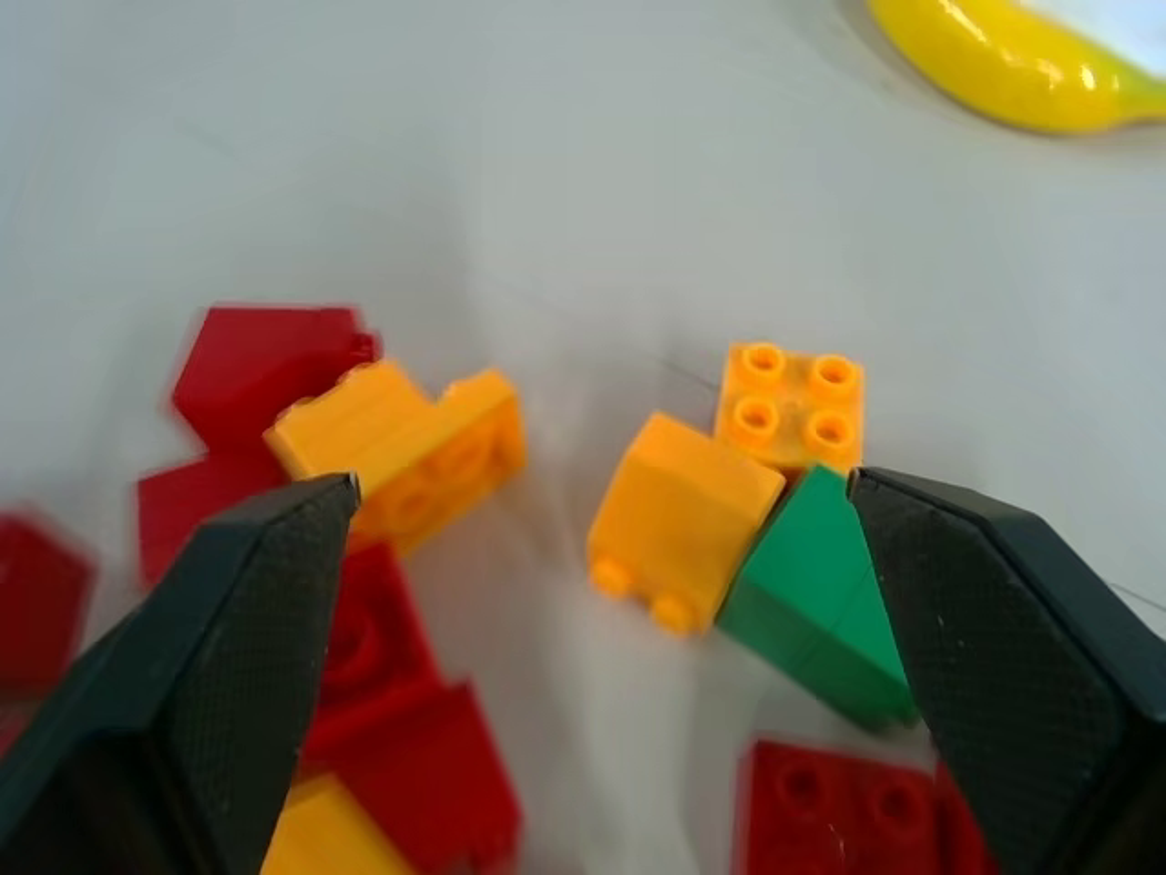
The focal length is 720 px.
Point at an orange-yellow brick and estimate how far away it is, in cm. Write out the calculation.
Position in the image: (676, 516)
Edges: (607, 489), (741, 559)
Size in pixels = sqrt((741 - 607)**2 + (559 - 489)**2) = 151 px
Physical size ~ 2.7 cm
Distance = focal length * physical size / size in pixels = 720 * 2.7 / 151 = 12.9 cm
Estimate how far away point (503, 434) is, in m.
0.151
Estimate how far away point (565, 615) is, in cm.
14.7
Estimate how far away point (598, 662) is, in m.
0.142
